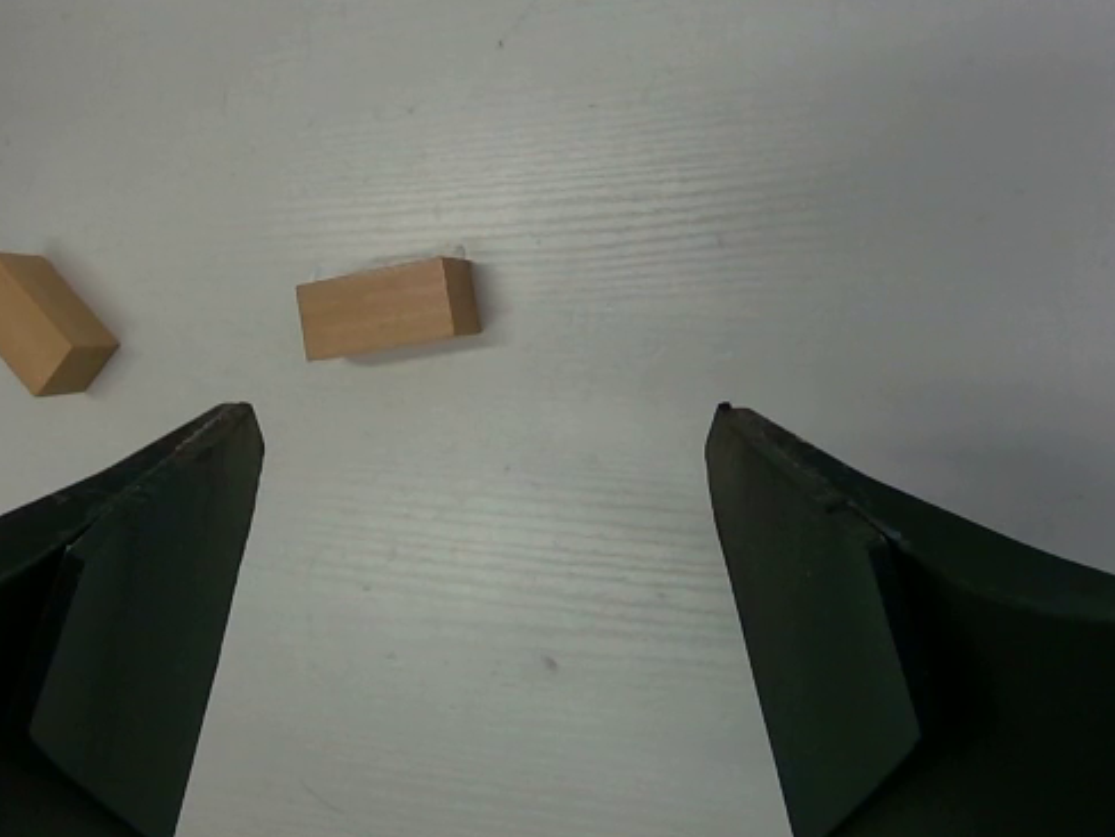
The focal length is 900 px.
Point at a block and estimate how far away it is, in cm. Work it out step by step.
Location: (21, 304)
Edges: (0, 354), (71, 293)
Size in pixels = sqrt((71 - 0)^2 + (354 - 293)^2) = 94 px
True size: about 3.2 cm
Depth = focal length * true size / size in pixels = 900 * 3.2 / 94 = 30.6 cm
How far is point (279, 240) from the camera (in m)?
0.308
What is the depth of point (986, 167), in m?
0.240
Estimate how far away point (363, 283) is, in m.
0.271
